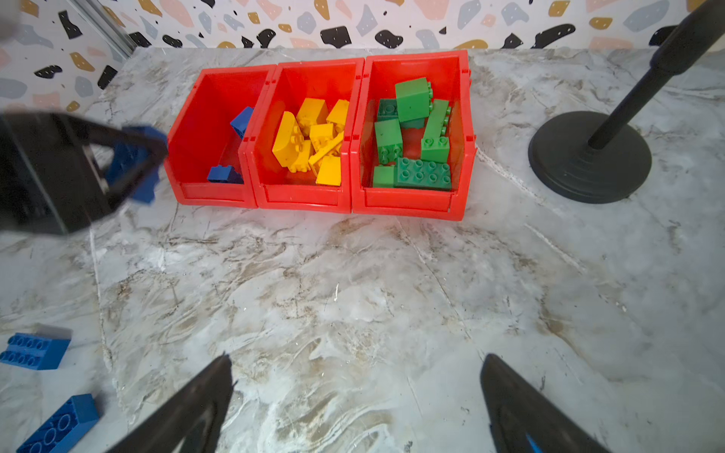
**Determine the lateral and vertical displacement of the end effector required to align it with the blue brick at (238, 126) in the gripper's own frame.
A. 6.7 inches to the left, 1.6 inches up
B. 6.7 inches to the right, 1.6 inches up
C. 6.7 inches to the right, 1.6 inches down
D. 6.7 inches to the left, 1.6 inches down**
A

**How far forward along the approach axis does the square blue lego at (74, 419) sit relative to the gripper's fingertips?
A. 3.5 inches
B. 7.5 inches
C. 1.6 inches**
A

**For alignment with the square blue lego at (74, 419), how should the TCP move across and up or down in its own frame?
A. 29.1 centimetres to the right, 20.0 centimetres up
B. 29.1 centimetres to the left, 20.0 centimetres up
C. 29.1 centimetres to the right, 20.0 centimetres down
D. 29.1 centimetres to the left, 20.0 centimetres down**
D

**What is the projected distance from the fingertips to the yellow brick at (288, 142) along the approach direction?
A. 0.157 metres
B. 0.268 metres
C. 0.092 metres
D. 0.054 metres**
B

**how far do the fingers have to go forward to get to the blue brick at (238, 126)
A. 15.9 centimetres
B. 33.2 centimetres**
B

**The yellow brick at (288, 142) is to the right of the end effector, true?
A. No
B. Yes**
A

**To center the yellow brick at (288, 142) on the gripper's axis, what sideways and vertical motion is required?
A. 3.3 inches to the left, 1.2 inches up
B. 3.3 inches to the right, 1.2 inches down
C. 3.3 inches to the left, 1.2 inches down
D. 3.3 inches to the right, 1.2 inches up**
A

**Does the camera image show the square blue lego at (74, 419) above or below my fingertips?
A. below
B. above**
A

